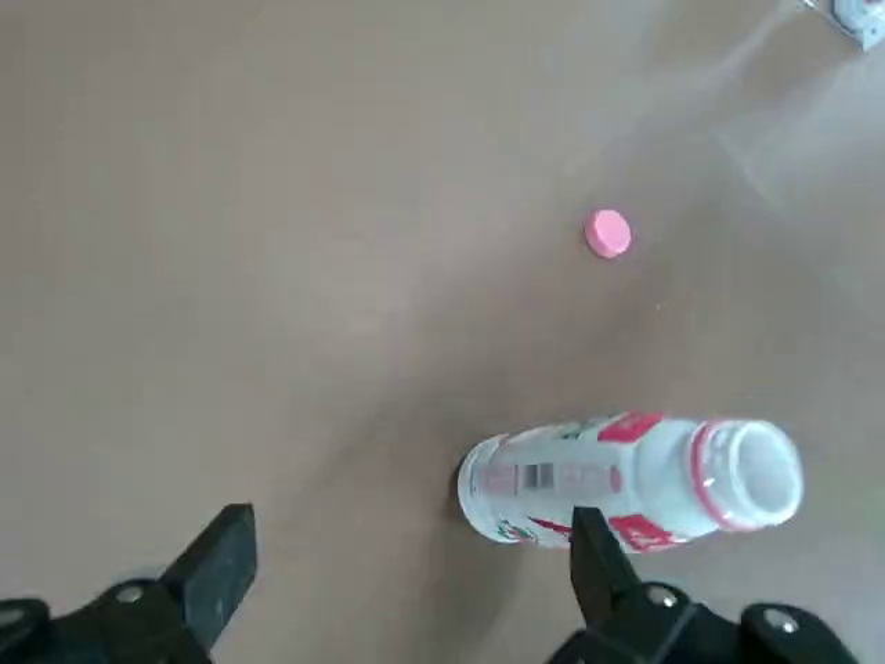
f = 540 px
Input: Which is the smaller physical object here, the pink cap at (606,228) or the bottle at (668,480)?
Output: the pink cap
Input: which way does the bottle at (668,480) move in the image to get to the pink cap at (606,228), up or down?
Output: up
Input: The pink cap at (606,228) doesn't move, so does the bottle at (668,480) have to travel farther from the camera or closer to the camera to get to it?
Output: farther
